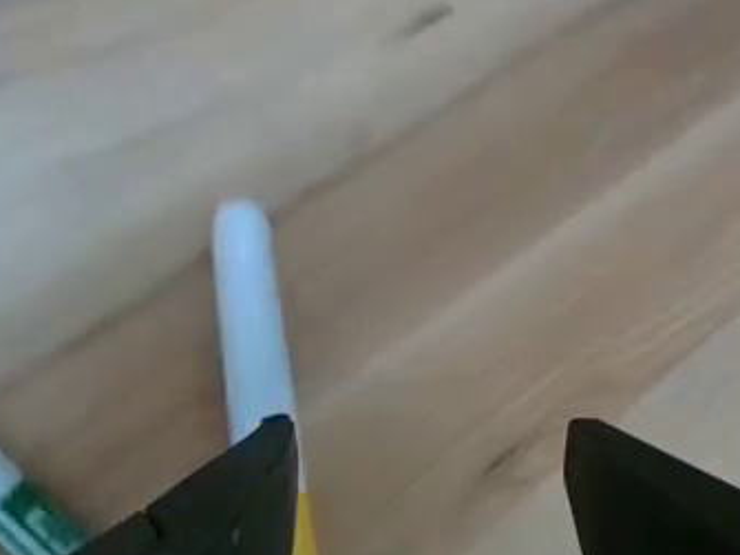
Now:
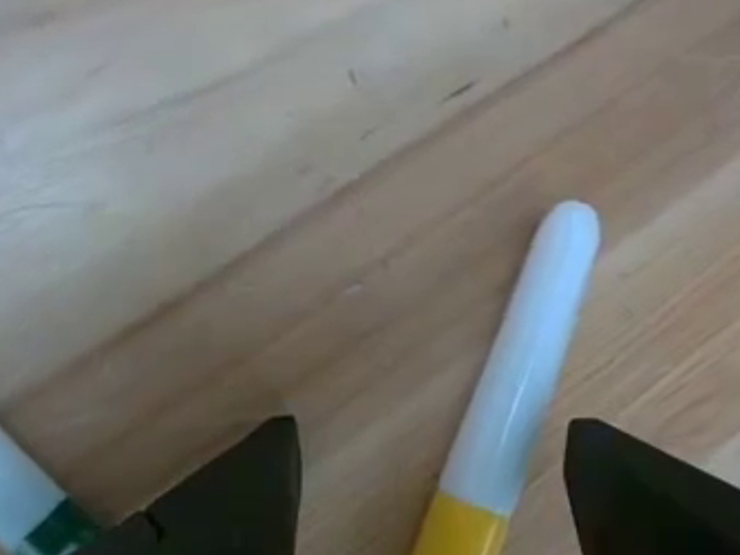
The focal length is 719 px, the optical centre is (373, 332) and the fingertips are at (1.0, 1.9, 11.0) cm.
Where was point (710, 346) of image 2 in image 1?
[577, 355]
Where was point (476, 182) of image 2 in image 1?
[375, 215]
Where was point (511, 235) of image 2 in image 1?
[406, 259]
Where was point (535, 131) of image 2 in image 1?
[424, 174]
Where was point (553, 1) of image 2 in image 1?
[436, 66]
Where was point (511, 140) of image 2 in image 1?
[404, 181]
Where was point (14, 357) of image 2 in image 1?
out of view
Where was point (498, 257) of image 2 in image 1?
[394, 278]
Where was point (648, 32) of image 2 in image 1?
[517, 91]
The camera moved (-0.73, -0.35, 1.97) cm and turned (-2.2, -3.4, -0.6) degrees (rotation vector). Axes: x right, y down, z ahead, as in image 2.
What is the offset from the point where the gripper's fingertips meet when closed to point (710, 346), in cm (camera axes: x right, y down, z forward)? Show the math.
Same point in image 1: (577, 355)
Lens distortion: small
Without the rotation = (577, 355) rotated by (2.2, 3.4, 0.6) degrees = (624, 330)
Shift in x = 624 − 710 = -86 px
Pixels from centre = 624 − 373 = 251 px
Depth = (focal length × move right − pixels from centre × move ahead) ÷ shift = (719 × (-0.73) − 251 × 1.97) ÷ (-86) = (-524.87 − 494.47) ÷ (-86) = -1019.34 ÷ (-86) = 11.9 cm
Right of the camera = (x − centre x) × depth ÷ focal length = (710 − 373) × 11.9 ÷ 719 = 5.6 cm
Down from the camera = (y − centre y) × depth ÷ focal length = (346 − 332) × 11.9 ÷ 719 = 0.2 cm
Offset = (right, down, depth) − fingertips = (5.6, 0.2, 11.9) − (1.0, 1.9, 11.0) = (4.6, -1.7, 0.9) cm
Between the fingers? maybe
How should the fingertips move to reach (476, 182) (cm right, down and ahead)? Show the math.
Same point in image 1: (375, 215)
Lens distortion: small
Without the rotation = (375, 215) rotated by (2.2, 3.4, 0.6) degrees = (419, 186)
Shift in x = 419 − 476 = -57 px
Pixels from centre = 419 − 373 = 46 px
Depth = (focal length × move right − pixels from centre × move ahead) ÷ shift = (719 × (-0.73) − 46 × 1.97) ÷ (-57) = (-524.87 − 90.62) ÷ (-57) = -615.49 ÷ (-57) = 10.8 cm
Right of the camera = (x − centre x) × depth ÷ focal length = (476 − 373) × 10.8 ÷ 719 = 1.5 cm
Down from the camera = (y − centre y) × depth ÷ focal length = (182 − 332) × 10.8 ÷ 719 = -2.3 cm
Offset = (right, down, depth) − fingertips = (1.5, -2.3, 10.8) − (1.0, 1.9, 11.0) = (0.5, -4.2, -0.2) cm
Between the fingers? no
